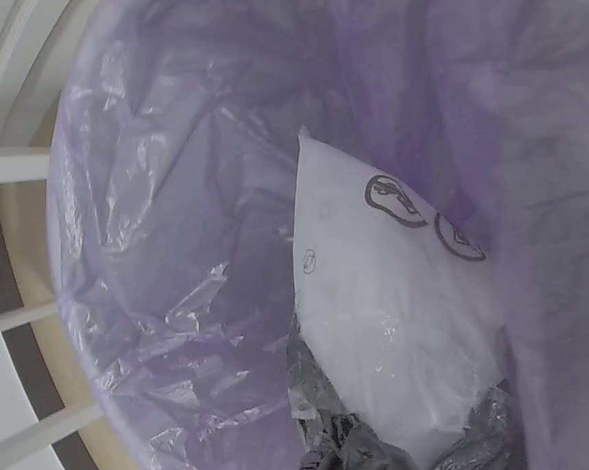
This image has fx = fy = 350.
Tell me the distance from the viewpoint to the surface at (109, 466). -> 84.6cm
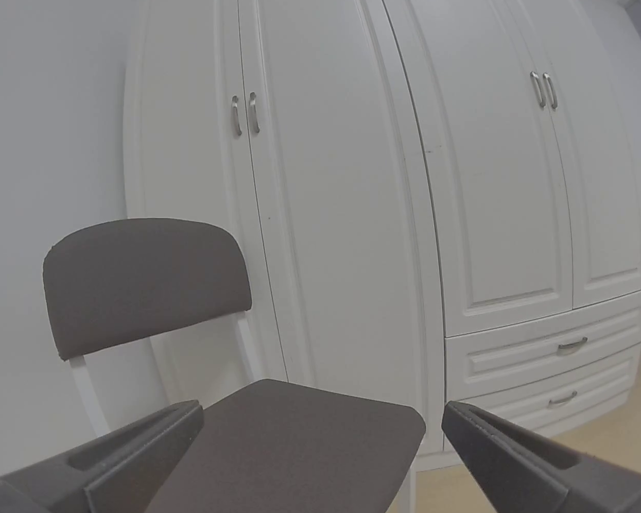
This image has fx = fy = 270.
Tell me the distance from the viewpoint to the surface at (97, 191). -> 75.2cm
